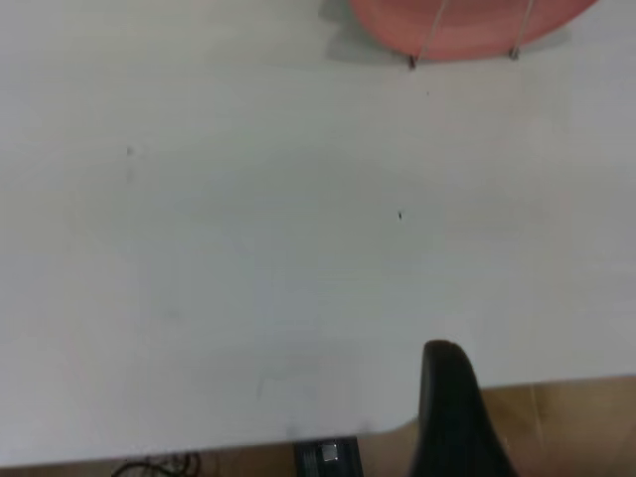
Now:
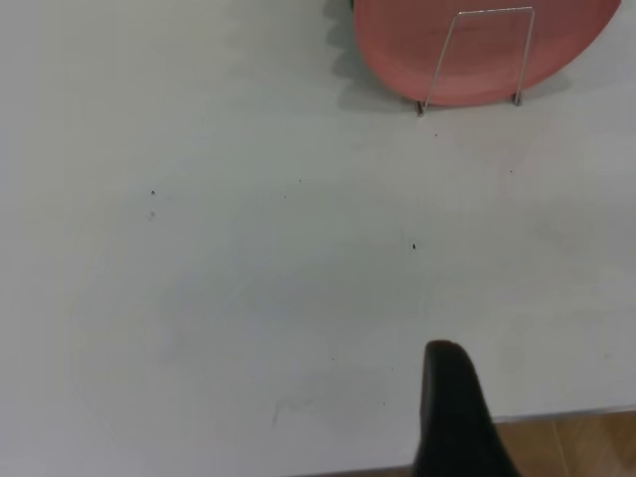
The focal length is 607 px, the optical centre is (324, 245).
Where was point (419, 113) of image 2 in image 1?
[411, 67]
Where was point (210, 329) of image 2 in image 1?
[195, 299]
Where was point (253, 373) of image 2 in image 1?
[239, 344]
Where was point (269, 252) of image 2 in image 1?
[254, 219]
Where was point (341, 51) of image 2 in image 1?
out of view
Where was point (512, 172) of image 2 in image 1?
[504, 136]
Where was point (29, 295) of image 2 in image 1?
[7, 260]
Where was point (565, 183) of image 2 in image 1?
[557, 149]
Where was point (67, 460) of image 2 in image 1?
[57, 428]
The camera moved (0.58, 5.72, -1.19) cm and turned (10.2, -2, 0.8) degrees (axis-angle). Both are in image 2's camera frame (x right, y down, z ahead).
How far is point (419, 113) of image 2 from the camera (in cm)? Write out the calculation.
Match in image 1: (411, 67)
Lens distortion: small
With the camera's turn undone = (411, 67) rotated by (-10.2, 2, -0.8) degrees = (428, 178)
Disparity in y = 178 − 113 = 65 px
Pixels from centre = 178 − 245 = -67 px
Depth = (focal length × move down − pixels from centre × move ahead) / disparity = (607 × 5.72 − (-67) × (-1.19)) / 65 = (3472.04 − 79.73) / 65 = 3392.31 / 65 = 52.2 cm
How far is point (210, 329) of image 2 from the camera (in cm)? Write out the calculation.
Match in image 1: (195, 299)
Lens distortion: small
With the camera's turn undone = (195, 299) rotated by (-10.2, 2, -0.8) degrees = (215, 412)
Disparity in y = 412 − 329 = 83 px
Pixels from centre = 412 − 245 = 167 px
Depth = (focal length × move down − pixels from centre × move ahead) / disparity = (607 × 5.72 − 167 × (-1.19)) / 83 = (3472.04 − (-198.73)) / 83 = 3670.77 / 83 = 44.2 cm
